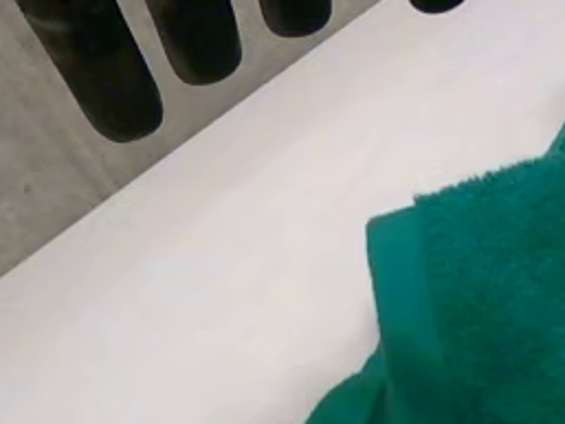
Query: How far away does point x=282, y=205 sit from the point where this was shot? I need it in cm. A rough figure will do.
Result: 46
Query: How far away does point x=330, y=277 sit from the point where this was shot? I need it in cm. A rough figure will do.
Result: 36
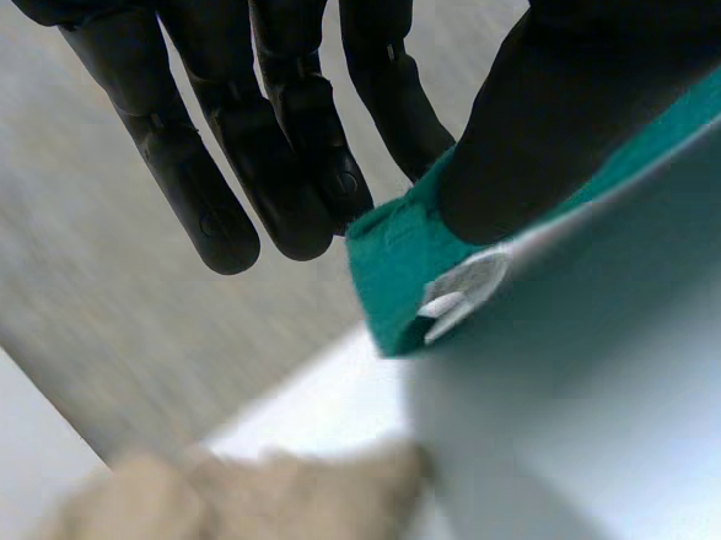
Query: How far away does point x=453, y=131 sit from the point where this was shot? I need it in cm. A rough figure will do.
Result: 65
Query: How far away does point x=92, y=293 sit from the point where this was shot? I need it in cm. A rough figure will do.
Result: 59
